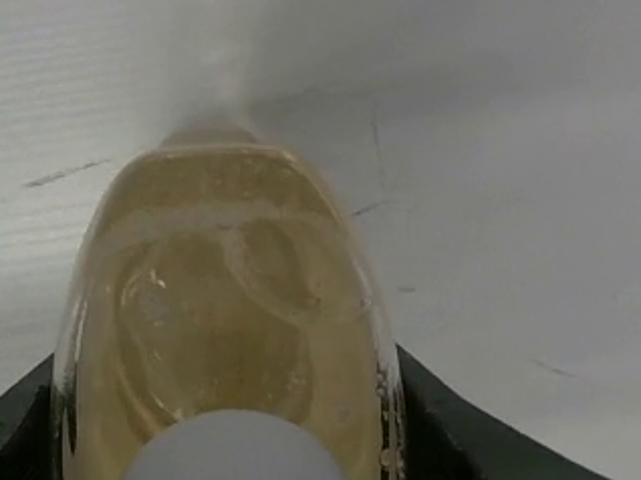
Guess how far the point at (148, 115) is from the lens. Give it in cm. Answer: 24.0 cm
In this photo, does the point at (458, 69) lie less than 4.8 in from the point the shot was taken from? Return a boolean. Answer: false
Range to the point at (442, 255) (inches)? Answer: 10.3 in
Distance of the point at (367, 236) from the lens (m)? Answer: 0.256 m
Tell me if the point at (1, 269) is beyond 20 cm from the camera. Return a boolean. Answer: true
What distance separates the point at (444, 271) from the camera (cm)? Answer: 26.2 cm
